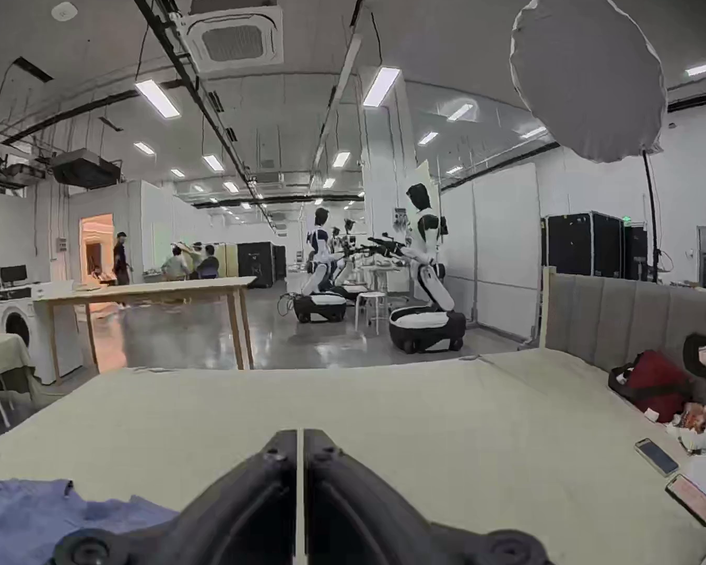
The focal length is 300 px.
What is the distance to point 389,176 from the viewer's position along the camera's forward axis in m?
6.060

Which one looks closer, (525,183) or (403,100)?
(525,183)

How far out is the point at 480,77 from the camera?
18.037 ft

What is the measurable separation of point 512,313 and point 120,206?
25.587ft

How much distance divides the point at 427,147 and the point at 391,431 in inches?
350.21

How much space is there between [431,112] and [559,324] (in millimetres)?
7239

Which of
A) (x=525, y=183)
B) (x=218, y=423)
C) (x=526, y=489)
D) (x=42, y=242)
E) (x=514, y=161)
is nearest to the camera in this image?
(x=526, y=489)

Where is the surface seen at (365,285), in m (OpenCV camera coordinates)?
(0.213, 0.056, 5.093)

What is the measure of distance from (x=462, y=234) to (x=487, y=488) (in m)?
3.649

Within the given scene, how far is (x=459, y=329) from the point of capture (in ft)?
8.609

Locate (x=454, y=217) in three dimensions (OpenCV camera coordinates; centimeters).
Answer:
(138.5, -87.5, 386.2)

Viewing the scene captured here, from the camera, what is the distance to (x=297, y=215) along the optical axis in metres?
7.974

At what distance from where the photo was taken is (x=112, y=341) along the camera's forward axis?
303.2 centimetres

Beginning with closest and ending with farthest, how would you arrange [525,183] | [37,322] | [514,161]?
1. [37,322]
2. [525,183]
3. [514,161]

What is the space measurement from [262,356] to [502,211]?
291.3 cm

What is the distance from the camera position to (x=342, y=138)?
7.103 meters

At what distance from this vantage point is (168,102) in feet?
10.847

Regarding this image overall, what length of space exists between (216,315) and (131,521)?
4887 millimetres

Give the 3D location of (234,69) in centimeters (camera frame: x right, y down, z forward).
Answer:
(-222.3, -456.1, 488.3)

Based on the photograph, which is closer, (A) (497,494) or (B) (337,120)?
(A) (497,494)

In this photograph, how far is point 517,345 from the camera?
2.761m

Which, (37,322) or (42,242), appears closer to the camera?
(37,322)

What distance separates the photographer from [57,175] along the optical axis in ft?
12.712
